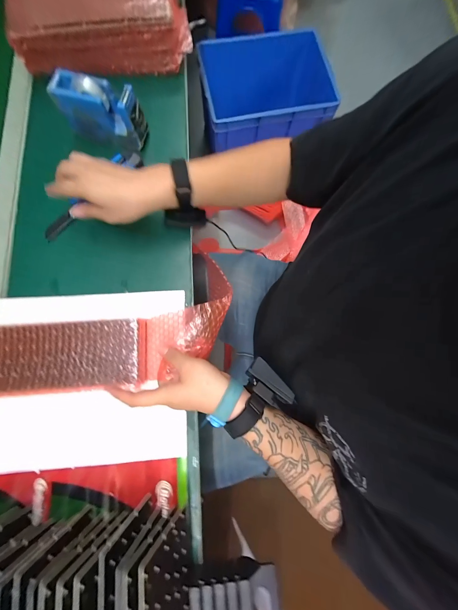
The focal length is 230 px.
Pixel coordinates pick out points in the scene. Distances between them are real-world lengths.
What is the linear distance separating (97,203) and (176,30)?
0.384 metres

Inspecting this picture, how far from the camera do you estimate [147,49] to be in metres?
0.427

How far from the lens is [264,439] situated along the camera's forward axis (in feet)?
0.926

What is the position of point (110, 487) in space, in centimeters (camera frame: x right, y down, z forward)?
(-17.0, 26.1, 32.6)

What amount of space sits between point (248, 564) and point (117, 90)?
2.842 ft

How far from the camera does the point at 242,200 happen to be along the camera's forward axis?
1.225ft

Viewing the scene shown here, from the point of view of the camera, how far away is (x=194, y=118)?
3.890 ft

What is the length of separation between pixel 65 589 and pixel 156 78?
0.772 meters

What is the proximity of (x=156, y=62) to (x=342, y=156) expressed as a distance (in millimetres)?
452

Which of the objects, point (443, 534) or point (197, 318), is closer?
point (443, 534)

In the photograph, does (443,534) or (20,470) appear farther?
(20,470)

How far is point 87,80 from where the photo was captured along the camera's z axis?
1.153ft

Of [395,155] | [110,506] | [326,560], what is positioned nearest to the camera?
[395,155]

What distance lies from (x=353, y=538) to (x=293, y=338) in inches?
8.77

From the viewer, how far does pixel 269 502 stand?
56.2 cm

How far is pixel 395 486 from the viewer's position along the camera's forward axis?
6.73 inches

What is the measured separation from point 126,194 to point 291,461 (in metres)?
0.411

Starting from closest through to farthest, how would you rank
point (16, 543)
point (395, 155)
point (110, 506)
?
point (395, 155)
point (16, 543)
point (110, 506)

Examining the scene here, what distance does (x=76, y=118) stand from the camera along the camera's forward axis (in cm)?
39.0

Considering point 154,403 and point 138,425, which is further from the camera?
point 138,425

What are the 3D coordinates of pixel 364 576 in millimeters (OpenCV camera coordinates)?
(142, 285, 239)

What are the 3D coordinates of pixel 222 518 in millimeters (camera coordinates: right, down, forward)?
(-14, 481, 511)

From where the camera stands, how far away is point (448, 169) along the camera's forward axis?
155mm
